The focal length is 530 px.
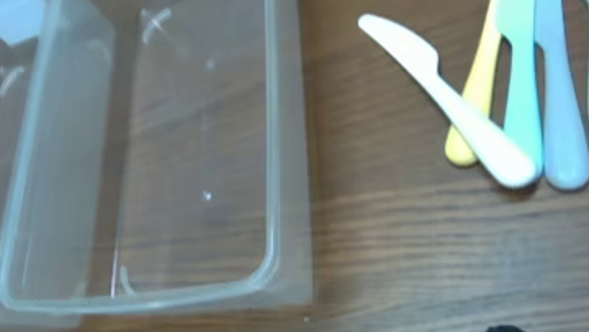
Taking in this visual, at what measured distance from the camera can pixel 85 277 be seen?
0.395 meters

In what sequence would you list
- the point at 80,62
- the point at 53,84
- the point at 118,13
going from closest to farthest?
the point at 53,84 → the point at 80,62 → the point at 118,13

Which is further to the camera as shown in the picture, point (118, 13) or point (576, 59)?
point (118, 13)

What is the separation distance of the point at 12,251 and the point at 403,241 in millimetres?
242

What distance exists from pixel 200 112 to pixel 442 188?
0.652 feet

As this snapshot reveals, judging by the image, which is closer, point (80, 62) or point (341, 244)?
point (341, 244)

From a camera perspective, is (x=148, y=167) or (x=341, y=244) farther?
(x=148, y=167)

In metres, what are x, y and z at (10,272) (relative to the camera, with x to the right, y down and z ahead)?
(-0.174, 0.065, 0.305)

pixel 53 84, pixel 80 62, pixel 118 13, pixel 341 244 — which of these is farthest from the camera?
pixel 118 13

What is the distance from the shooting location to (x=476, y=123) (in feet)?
1.096

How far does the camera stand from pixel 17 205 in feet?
1.053

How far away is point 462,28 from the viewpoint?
381mm

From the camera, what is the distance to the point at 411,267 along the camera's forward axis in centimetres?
33.0

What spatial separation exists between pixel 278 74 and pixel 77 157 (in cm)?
19.0

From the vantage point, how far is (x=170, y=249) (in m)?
0.391

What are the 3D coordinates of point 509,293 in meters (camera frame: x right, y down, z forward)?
(0.115, 0.069, 0.308)

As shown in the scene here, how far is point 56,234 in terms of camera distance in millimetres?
359

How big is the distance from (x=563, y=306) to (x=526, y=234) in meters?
0.041

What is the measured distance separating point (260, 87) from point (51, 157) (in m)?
0.168

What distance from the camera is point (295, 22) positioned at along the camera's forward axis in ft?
1.359

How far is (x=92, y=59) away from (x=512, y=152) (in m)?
0.335

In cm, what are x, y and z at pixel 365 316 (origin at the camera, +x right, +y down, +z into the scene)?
(4.1, 9.0, 32.7)

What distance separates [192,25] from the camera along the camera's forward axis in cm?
47.6
